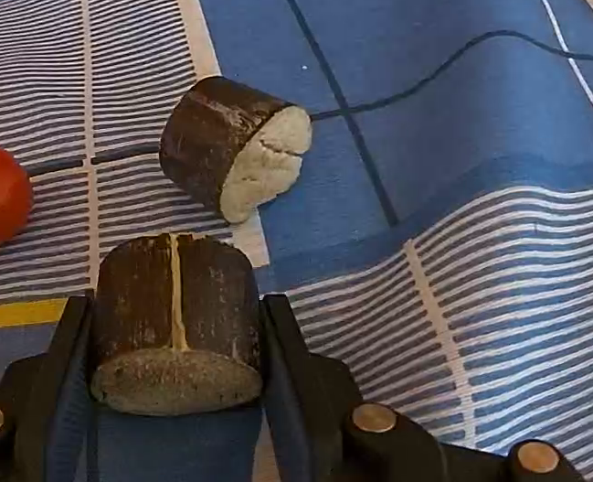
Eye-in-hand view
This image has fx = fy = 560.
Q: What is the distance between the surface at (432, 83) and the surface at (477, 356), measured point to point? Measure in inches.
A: That's roughly 3.2 in.
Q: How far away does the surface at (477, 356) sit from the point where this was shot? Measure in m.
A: About 0.118 m from the camera.
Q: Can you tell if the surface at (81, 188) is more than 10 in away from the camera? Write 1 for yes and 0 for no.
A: 0
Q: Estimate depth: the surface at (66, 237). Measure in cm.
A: 14.2 cm, roughly.
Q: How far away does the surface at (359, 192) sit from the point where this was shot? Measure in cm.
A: 14.9 cm or so.
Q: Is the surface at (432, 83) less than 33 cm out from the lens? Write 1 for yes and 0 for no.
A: 1
